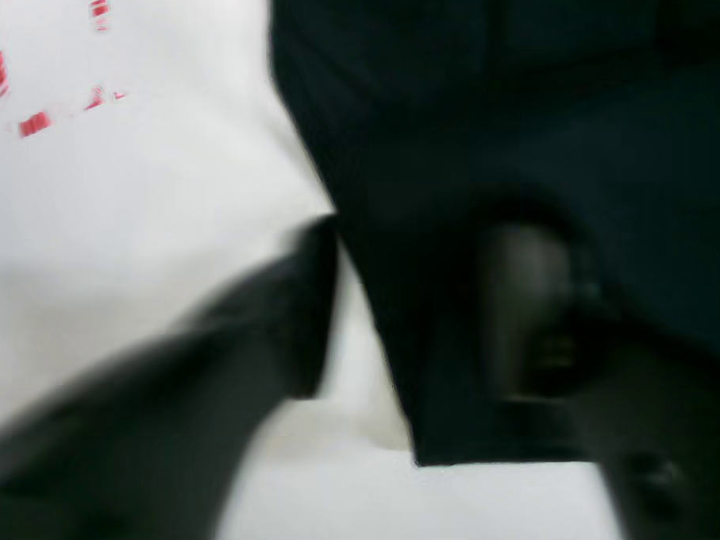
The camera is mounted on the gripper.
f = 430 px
Looking through the camera, the spot at (104,212) is about 9 in away.
The spot at (407,63) lies at roughly 6 in from the camera.
The distance from the camera to the spot at (161,230) is 9 in.
The scene depth at the spot at (313,85) is 6 in.
The scene depth at the spot at (428,357) is 6 in.
Straight-line distance, the spot at (407,63) to the spot at (161,230): 5 in.
Comparing how far the spot at (333,425) and the spot at (611,163) are from the camera, the farther is the spot at (333,425).
